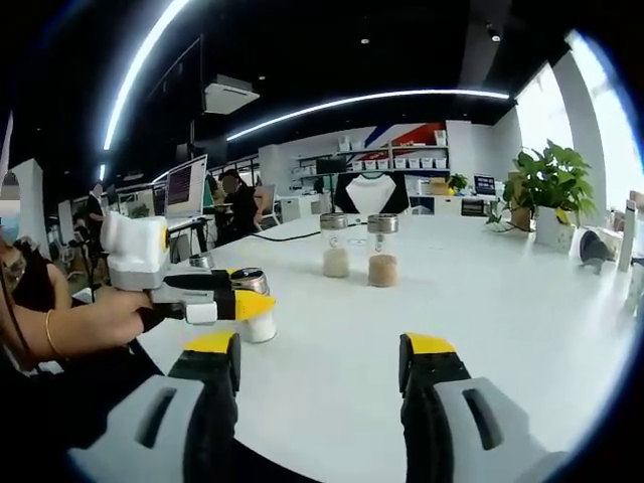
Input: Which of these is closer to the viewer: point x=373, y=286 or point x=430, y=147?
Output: Point x=373, y=286
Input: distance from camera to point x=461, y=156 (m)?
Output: 3.73 m
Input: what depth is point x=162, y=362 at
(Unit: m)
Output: 0.18 m
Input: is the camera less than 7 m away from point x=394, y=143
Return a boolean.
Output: True
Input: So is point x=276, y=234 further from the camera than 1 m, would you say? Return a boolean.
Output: False
